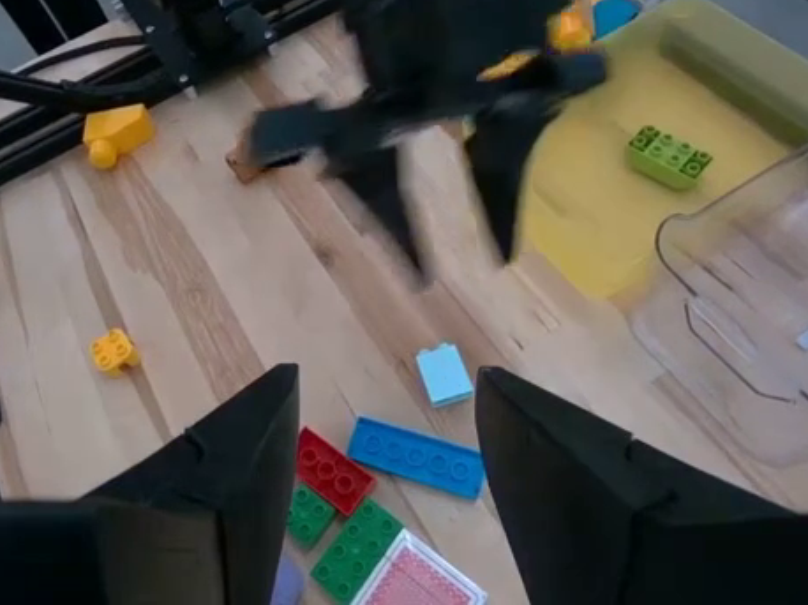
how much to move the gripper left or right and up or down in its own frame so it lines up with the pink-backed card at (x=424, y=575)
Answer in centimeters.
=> It's 4.6 centimeters right and 24.6 centimeters down in the gripper's frame.
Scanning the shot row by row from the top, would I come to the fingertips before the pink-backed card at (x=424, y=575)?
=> Yes.
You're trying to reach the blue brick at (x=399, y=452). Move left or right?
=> right
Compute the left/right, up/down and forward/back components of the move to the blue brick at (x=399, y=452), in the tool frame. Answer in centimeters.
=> In gripper coordinates, the offset from the fingertips to the blue brick at (x=399, y=452) is 3.4 centimeters right, 19.7 centimeters down and 24.7 centimeters forward.
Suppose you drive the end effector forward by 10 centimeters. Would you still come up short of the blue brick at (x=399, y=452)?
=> yes
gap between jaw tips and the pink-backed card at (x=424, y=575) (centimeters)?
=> It's 31.0 centimeters.
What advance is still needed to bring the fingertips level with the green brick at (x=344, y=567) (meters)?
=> 0.192 meters from the fingertips.
